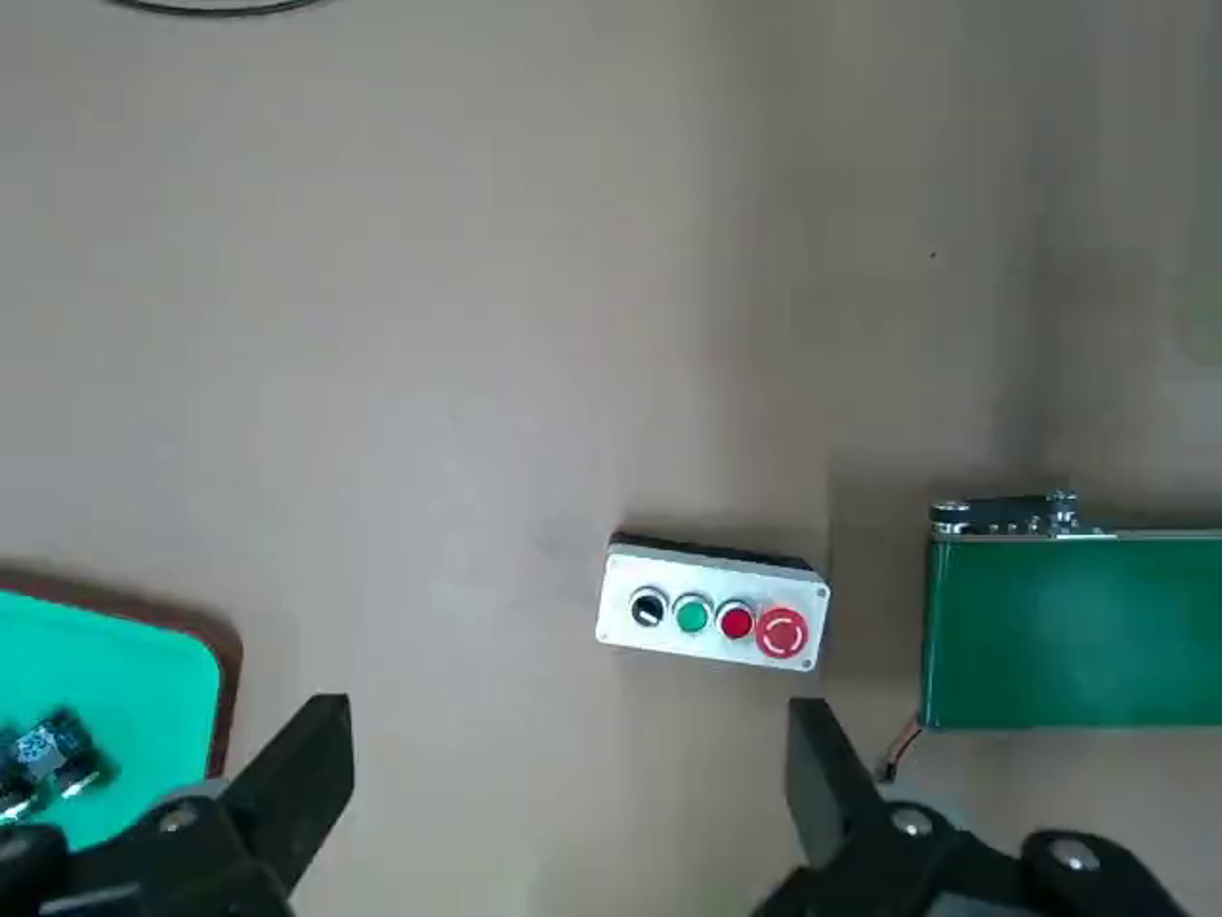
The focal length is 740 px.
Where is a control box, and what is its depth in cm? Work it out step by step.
Pixel: (690, 600)
Edge pixels: (603, 587), (823, 618)
Apparent span = sqrt((823 - 603)^2 + (618 - 587)^2) = 222 px
Physical span ≈ 16.7 cm
Depth = focal length * physical span / apparent span = 740 * 16.7 / 222 = 55.7 cm
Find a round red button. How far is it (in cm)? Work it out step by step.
Pixel: (783, 631)
Edge pixels: (757, 633), (808, 633)
Apparent span = 808 - 757 = 51 px
Physical span ≈ 3.8 cm
Depth = focal length * physical span / apparent span = 740 * 3.8 / 51 = 55.1 cm
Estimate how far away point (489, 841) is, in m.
0.669
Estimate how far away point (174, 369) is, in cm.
60.2
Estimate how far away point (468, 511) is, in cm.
61.8
